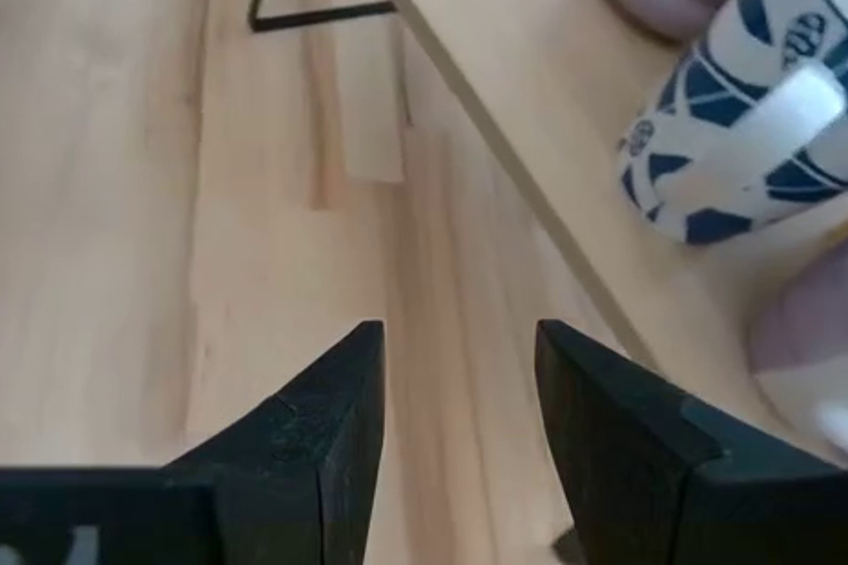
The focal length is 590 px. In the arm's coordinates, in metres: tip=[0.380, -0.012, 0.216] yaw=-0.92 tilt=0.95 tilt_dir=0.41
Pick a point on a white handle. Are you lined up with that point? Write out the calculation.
White handle: pixel (803, 106)
Going straight down, the gripper lands at: (285, 505)
Offset right in the image ~ 0.103 m
Offset up in the image ~ 0.080 m
Image right, in the arm's axes = (cos(yaw), sin(yaw)) = (cos(-0.92), sin(-0.92)) = (0.606, -0.796)
Image up, in the arm's axes = (-sin(yaw), cos(yaw)) = (0.796, 0.606)
Move = offset right * image right + offset up * image up = 0.103 * (0.606, -0.796) + 0.080 * (0.796, 0.606) = (0.126, -0.034) m
New position = tip + move = (0.380, -0.012) + (0.126, -0.034) = (0.506, -0.046) m
Distance to move = sqrt(0.126**2 + (-0.034)**2) = 0.131 m
Lined up (within 0.02 m)? 0.131 >= 0.02, so no
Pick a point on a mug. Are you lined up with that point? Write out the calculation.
Mug: pixel (836, 81)
Going straight down, the gripper lands at: (285, 505)
Offset right in the image ~ 0.115 m
Offset up in the image ~ 0.092 m
Image right, in the arm's axes = (cos(yaw), sin(yaw)) = (cos(-0.92), sin(-0.92)) = (0.606, -0.796)
Image up, in the arm's axes = (-sin(yaw), cos(yaw)) = (0.796, 0.606)
Move = offset right * image right + offset up * image up = 0.115 * (0.606, -0.796) + 0.092 * (0.796, 0.606) = (0.143, -0.036) m
New position = tip + move = (0.380, -0.012) + (0.143, -0.036) = (0.523, -0.048) m
Distance to move = sqrt(0.143**2 + (-0.036)**2) = 0.147 m
Lined up (within 0.02 m)? 0.147 >= 0.02, so no
